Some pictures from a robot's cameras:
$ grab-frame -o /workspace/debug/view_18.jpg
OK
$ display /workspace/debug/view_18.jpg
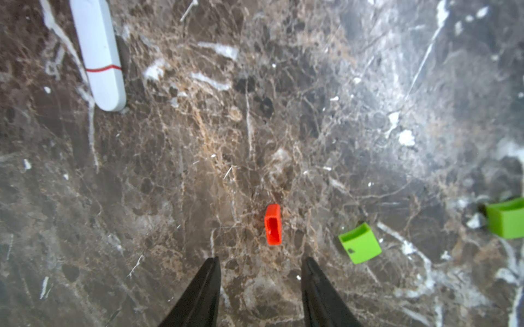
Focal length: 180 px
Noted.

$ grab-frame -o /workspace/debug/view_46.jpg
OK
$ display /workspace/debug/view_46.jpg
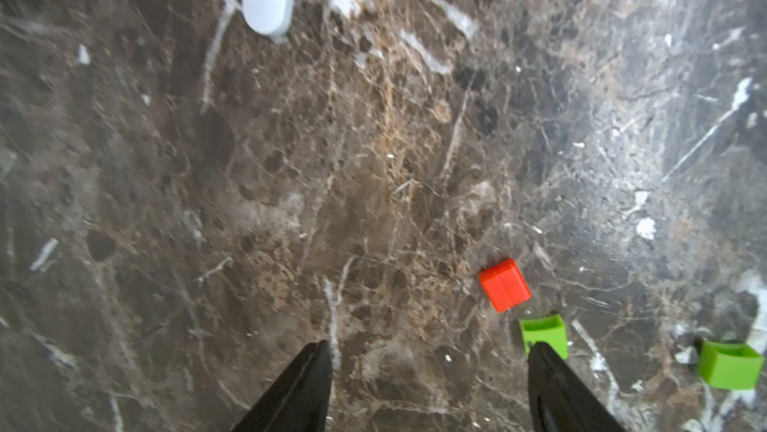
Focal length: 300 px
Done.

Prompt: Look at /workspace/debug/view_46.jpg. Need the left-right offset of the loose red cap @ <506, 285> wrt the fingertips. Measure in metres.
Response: The left/right gap between the gripper fingers and the loose red cap @ <506, 285> measures 0.034m to the right.

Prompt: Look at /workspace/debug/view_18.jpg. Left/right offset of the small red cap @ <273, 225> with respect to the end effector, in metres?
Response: The side-to-side move that centers the gripper on the small red cap @ <273, 225> is 0.009m to the right.

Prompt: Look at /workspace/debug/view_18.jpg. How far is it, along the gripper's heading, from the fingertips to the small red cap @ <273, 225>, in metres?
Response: Projected onto the approach axis, the distance from the fingertips to the small red cap @ <273, 225> comes to 0.025m.

